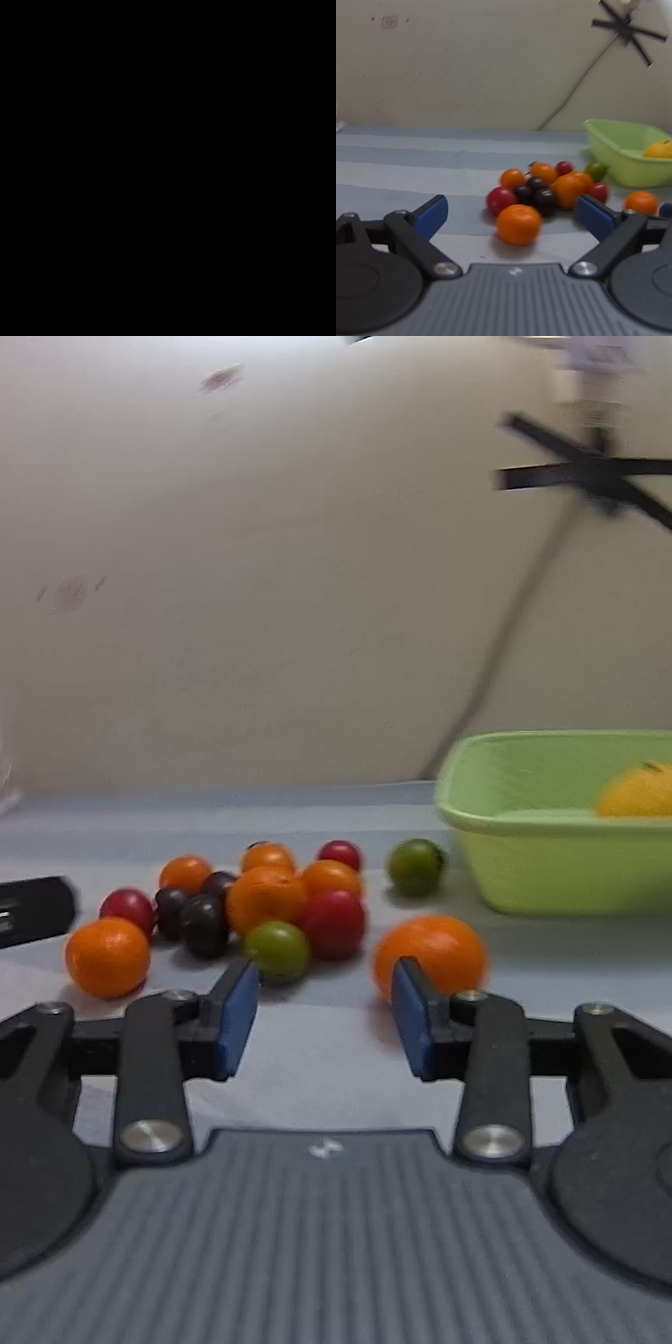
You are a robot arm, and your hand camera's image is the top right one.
Does the orange mandarin seen at (518, 224) surpass 2 centimetres in width?
Yes
What's the spatial distance between the striped cloth seen at (382, 172) and the single yellow-orange fruit seen at (660, 149) in centimetres?
40.3 centimetres
hey which is further back, the single yellow-orange fruit seen at (660, 149) or the orange mandarin seen at (518, 224)
The single yellow-orange fruit
What's the distance to the striped cloth seen at (382, 172) from the camera position in centimetres?
27.9 centimetres
